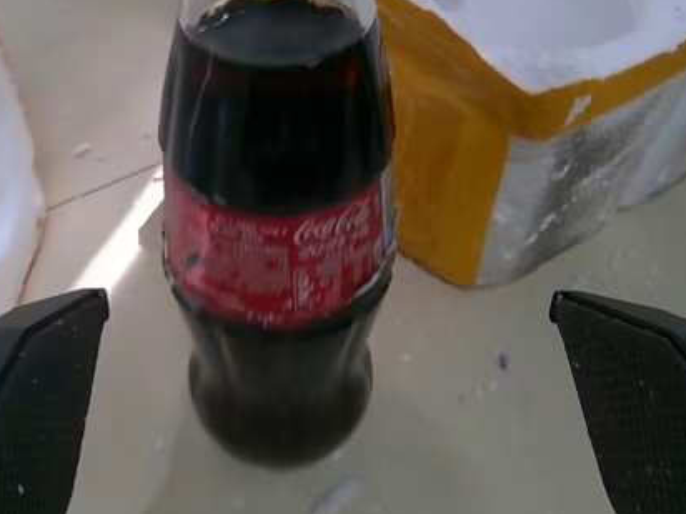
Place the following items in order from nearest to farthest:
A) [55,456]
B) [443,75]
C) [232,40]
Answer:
[55,456] < [232,40] < [443,75]

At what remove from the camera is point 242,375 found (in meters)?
0.174

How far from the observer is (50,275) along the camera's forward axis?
9.70 inches

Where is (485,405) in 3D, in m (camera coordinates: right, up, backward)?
(0.045, -0.048, -0.219)

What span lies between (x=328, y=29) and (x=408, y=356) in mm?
136

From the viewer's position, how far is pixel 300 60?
0.387 feet

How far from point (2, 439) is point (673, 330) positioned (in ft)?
0.248

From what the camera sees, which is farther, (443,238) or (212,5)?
(443,238)

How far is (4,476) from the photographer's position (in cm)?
6.3

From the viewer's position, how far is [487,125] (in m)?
0.192

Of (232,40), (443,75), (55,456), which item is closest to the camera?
(55,456)

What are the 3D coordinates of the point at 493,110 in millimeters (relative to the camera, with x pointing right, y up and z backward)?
(41, 40, -186)

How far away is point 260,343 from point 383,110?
0.061 metres

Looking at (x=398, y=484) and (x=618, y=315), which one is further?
(x=398, y=484)

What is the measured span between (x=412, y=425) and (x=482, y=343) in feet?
0.137

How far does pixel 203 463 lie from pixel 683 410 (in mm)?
154

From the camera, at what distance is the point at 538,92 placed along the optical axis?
0.176m

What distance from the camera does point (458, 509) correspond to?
195mm

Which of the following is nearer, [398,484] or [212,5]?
[212,5]

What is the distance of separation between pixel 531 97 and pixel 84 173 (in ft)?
0.656

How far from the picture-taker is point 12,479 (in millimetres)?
65

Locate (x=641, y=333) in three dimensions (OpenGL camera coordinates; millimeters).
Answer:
(36, -9, -84)

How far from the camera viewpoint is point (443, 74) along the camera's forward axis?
19.3 centimetres
